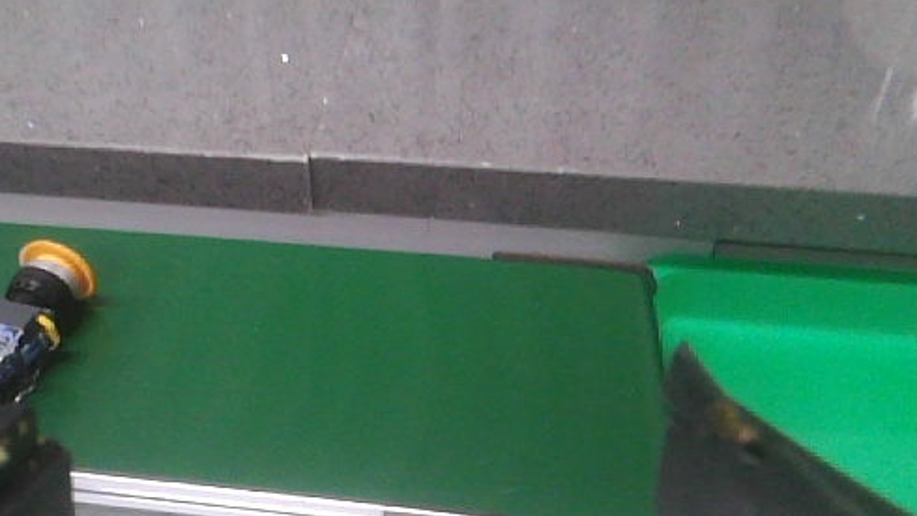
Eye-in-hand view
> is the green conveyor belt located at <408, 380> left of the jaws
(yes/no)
No.
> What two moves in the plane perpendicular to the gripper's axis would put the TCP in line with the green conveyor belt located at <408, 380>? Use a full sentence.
In the end effector's frame, pointing the fingers straight at the green conveyor belt located at <408, 380> calls for a shift of 2.6 cm to the right and 14.3 cm down.
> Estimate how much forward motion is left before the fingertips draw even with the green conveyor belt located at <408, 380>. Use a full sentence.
Projected onto the approach axis, the distance from the fingertips to the green conveyor belt located at <408, 380> comes to 25.8 cm.
